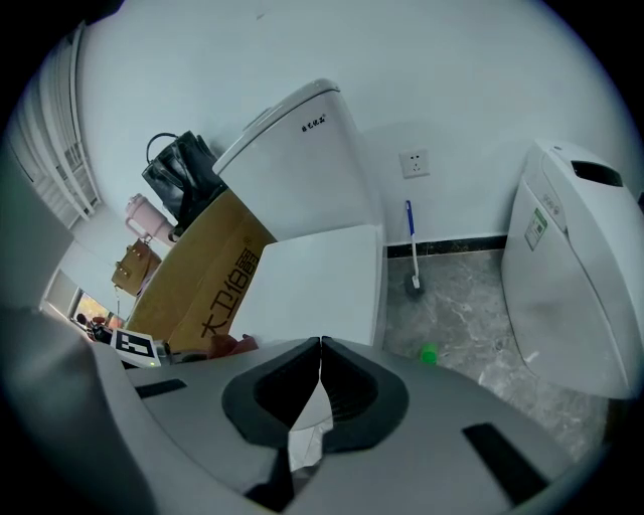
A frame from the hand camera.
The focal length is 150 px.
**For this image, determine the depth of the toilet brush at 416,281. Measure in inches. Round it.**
22

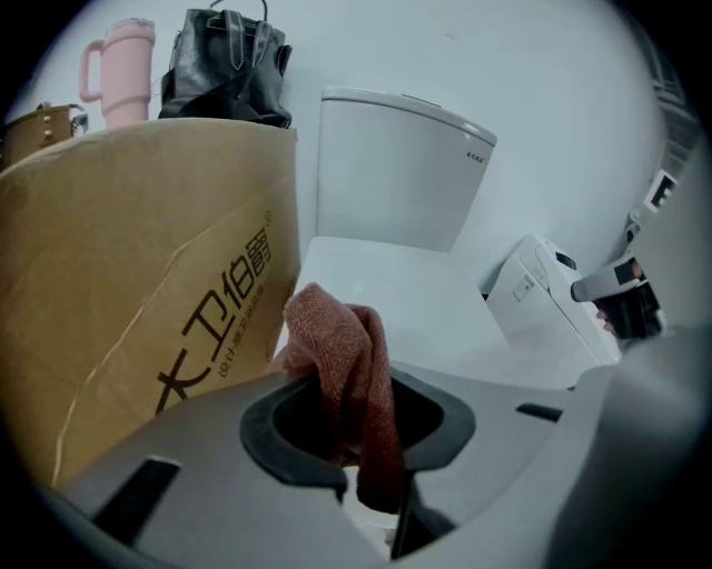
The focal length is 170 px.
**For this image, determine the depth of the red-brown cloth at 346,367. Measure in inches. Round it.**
3

